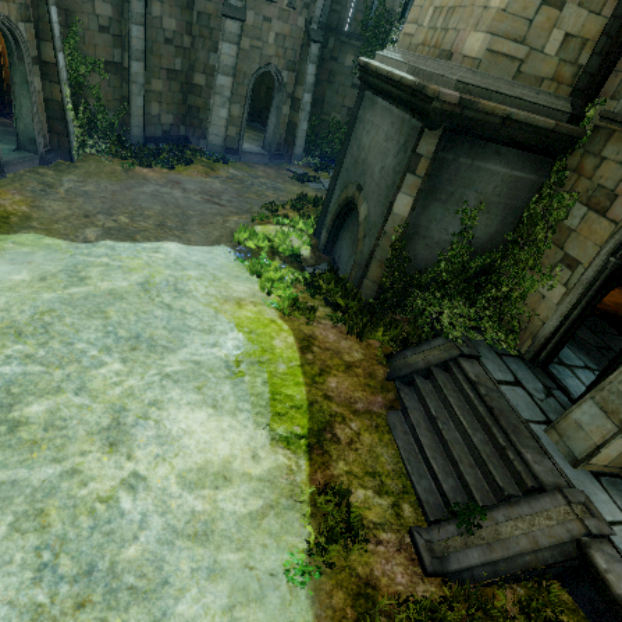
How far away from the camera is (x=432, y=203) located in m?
10.0

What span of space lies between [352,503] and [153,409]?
3.38m

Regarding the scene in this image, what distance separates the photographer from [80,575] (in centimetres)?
459

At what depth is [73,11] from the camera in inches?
627

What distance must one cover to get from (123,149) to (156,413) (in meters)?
13.9

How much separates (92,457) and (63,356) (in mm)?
2077

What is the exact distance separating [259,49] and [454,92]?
15298mm

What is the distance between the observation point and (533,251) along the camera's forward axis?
33.1 feet

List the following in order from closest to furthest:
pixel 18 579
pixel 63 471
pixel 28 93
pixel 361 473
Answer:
pixel 18 579 < pixel 63 471 < pixel 361 473 < pixel 28 93

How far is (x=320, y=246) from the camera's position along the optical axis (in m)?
14.5

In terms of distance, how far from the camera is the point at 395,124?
10.7 m

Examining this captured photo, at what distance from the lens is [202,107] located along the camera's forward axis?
2149cm

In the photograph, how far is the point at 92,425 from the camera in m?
6.06

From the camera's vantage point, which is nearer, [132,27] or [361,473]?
[361,473]

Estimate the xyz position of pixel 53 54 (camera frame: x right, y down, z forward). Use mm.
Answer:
(-8207, -8026, 14361)

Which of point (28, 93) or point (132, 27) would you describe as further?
point (132, 27)

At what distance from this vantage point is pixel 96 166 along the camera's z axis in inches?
636

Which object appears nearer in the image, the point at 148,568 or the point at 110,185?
the point at 148,568

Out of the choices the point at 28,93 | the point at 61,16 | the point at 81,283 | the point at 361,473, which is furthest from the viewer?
the point at 61,16

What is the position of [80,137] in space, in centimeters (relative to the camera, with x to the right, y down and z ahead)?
(-826, -611, 1587)

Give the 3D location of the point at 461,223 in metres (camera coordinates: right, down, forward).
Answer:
(3.22, -1.84, 10.39)

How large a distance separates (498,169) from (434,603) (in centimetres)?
822

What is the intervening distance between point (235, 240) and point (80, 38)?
10309 millimetres
